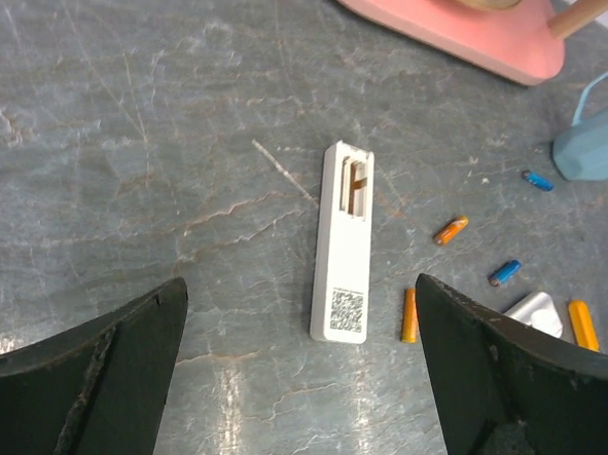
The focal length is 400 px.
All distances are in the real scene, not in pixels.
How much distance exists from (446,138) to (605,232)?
281mm

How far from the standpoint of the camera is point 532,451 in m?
0.074

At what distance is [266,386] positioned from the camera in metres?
0.255

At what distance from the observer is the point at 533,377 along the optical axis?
0.240ft

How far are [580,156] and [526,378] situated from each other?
1.573 ft

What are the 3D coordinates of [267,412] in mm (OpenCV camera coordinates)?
(-23, 117, 251)

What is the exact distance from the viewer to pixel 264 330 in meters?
0.264

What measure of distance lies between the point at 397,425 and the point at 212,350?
152 millimetres

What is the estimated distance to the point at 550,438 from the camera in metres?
0.068

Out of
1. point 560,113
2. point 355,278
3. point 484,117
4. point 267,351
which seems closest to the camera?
point 267,351

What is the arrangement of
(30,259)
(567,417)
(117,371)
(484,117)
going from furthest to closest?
1. (484,117)
2. (30,259)
3. (117,371)
4. (567,417)

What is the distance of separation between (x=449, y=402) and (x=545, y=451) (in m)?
0.045

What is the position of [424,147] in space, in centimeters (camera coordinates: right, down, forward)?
(11.4, -7.6, 38.4)

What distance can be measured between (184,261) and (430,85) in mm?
308

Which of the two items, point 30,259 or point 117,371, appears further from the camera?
point 30,259

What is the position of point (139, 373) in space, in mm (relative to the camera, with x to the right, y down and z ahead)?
(-44, 39, 107)

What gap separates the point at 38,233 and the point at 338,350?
0.660 feet

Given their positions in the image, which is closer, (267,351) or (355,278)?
(267,351)

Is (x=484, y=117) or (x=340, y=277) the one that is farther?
(x=484, y=117)

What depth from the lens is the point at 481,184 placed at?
41.2 cm

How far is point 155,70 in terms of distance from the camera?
274 mm

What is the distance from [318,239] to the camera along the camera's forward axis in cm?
29.6

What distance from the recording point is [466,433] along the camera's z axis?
0.102 m
